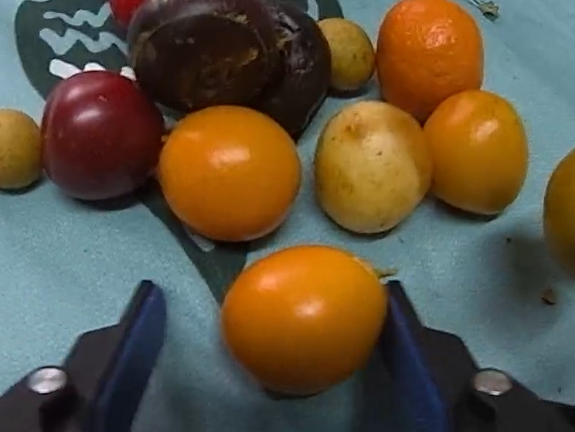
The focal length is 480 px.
The smooth orange fruit located at column 304, row 320 narrower than 8 cm?
yes
The red plum is fixed in place; which horizontal direction should the smooth orange fruit located at column 304, row 320 be shifted to reach it?
left
The red plum is the goal: which vertical direction on screen gets the smooth orange fruit located at column 304, row 320 there?
up
